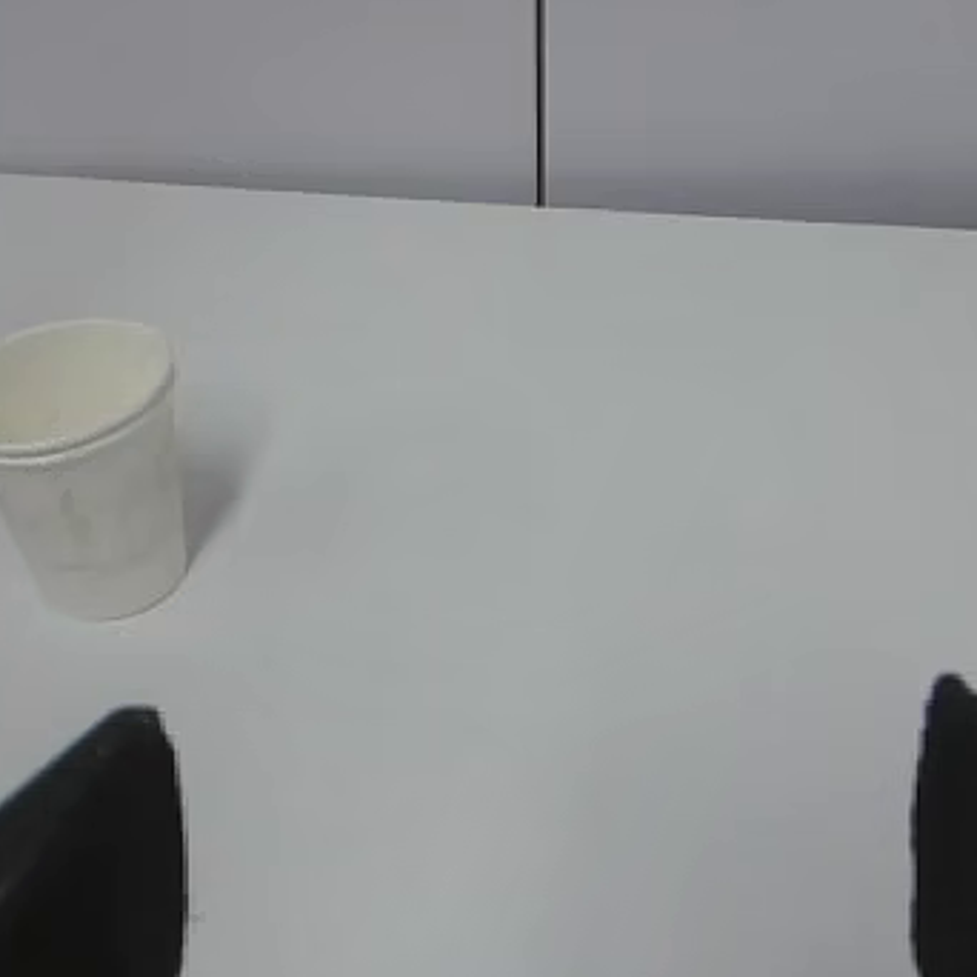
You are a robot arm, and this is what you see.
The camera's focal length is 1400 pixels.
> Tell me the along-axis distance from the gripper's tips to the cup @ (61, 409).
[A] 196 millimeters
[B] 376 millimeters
[B] 376 millimeters
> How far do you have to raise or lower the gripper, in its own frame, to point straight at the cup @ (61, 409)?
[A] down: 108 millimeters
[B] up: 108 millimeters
[A] down: 108 millimeters
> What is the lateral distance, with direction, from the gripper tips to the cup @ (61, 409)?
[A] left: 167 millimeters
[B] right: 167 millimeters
[A] left: 167 millimeters
